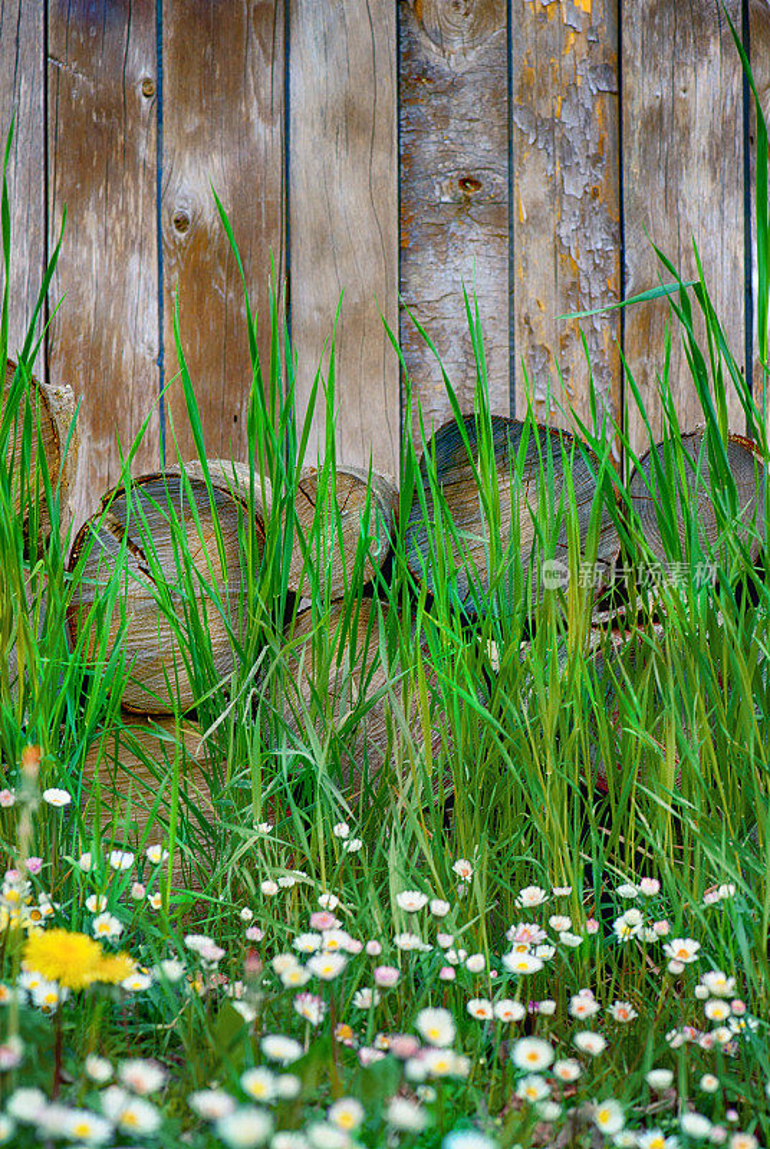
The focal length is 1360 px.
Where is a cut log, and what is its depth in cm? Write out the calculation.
Location: (165, 578)
Opposite edges: (154, 713), (171, 471)
Apparent size = sqrt((171 - 154)**2 + (713 - 471)**2) = 243 px
Real size ~ 21.7 cm
Depth = focal length * real size / apparent size = 1360 * 21.7 / 243 = 121.4 cm
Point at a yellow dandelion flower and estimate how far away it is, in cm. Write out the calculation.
Location: (63, 957)
Opposite edges: (25, 947), (96, 965)
Apparent size = sqrt((96 - 25)**2 + (965 - 947)**2) = 73 px
Real size ~ 3.8 cm
Depth = focal length * real size / apparent size = 1360 * 3.8 / 73 = 70.8 cm
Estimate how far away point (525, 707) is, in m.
1.042
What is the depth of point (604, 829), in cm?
101.5
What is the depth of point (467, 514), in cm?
127.0
